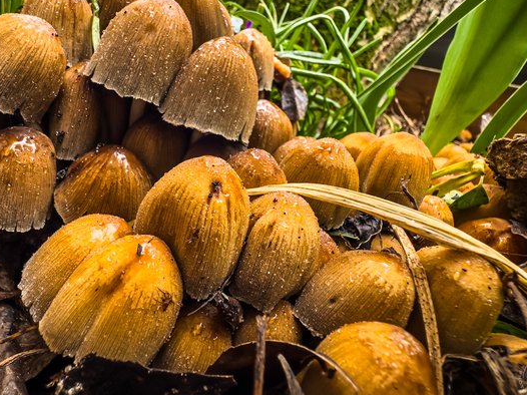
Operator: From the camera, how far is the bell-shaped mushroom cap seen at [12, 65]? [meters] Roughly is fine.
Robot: About 0.13 m
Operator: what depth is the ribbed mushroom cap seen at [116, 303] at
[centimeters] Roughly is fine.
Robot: About 11 cm
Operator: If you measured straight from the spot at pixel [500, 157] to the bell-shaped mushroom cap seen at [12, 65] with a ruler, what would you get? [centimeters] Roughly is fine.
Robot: About 13 cm
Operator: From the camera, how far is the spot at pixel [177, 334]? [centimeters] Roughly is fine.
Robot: About 11 cm
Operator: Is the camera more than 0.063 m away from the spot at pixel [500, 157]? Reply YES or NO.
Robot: YES
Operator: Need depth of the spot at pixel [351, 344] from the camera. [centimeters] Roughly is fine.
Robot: About 10 cm
